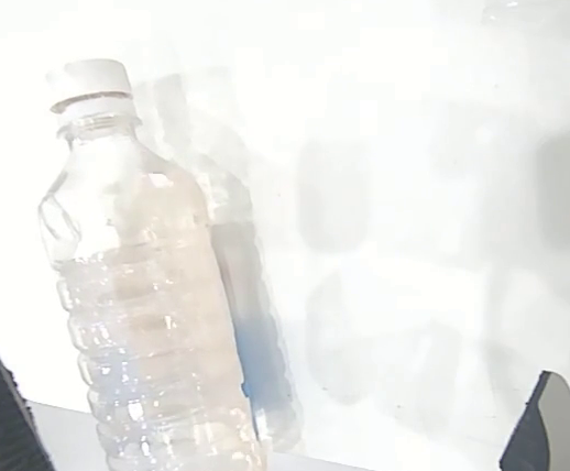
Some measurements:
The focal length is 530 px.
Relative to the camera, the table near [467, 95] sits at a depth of 18.4 centimeters.
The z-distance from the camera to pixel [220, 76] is 22.1 centimeters.
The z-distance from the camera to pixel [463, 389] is 19.4 centimeters.
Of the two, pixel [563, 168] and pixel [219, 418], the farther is pixel [219, 418].
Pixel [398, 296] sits 20.1 centimeters from the camera.
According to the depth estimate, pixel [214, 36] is 22.0 centimeters from the camera.
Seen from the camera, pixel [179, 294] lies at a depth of 19.8 centimeters.
